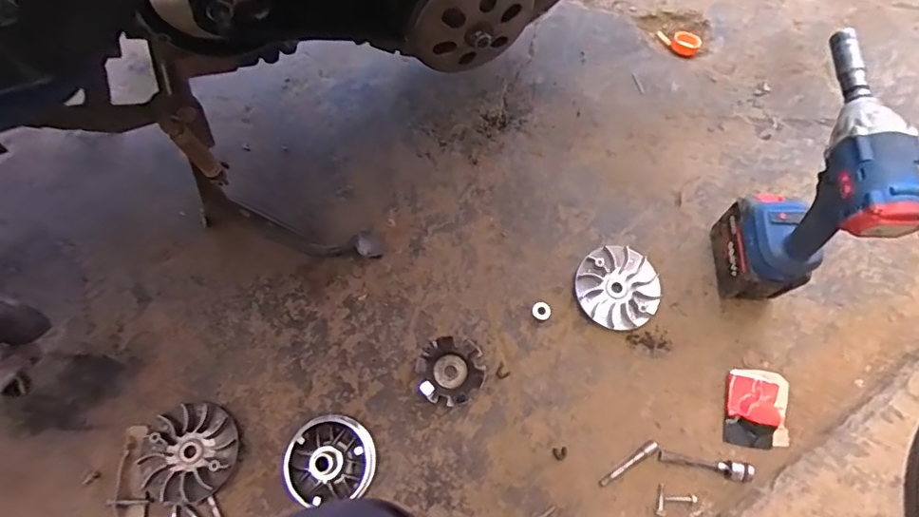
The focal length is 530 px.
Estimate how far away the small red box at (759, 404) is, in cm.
64.9
